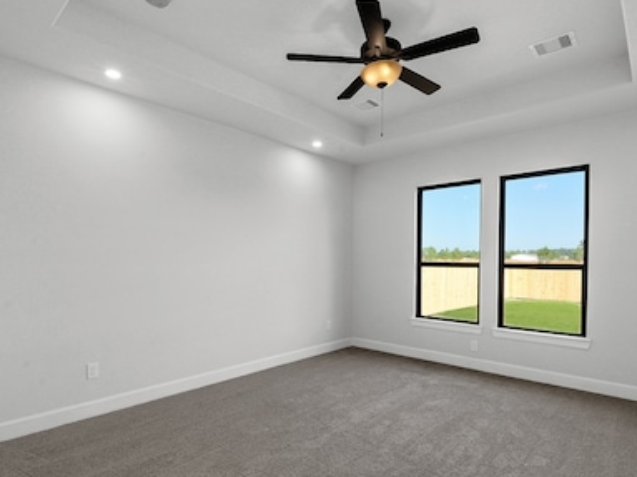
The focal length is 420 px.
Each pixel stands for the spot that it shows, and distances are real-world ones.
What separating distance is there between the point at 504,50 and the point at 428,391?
305 centimetres

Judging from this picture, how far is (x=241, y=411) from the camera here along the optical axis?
3443mm

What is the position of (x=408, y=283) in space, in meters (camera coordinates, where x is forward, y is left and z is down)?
(5.35, -1.20, 0.60)

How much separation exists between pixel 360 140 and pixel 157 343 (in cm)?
317

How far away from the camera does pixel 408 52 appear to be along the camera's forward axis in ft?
8.77

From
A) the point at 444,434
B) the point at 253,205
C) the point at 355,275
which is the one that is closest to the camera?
the point at 444,434

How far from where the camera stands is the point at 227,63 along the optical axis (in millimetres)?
3696

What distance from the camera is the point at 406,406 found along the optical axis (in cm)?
350

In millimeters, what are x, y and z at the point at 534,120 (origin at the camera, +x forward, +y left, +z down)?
(4086, -2166, -1162)

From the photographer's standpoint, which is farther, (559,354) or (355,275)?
(355,275)

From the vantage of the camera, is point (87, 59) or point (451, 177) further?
point (451, 177)

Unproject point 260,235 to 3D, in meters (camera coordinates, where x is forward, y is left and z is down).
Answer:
(4.81, 0.63, -0.02)

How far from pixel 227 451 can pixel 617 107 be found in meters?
4.32

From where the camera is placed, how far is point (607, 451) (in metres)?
2.58

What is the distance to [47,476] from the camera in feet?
8.14

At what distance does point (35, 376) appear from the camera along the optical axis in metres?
3.16

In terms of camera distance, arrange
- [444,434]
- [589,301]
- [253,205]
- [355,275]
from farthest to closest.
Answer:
[355,275] > [253,205] > [589,301] > [444,434]

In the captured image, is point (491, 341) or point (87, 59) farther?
point (491, 341)

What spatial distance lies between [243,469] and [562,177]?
402cm

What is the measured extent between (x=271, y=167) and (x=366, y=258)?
6.15 feet

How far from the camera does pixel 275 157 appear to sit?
5005 mm

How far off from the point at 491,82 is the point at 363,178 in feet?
7.78

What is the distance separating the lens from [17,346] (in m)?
3.10
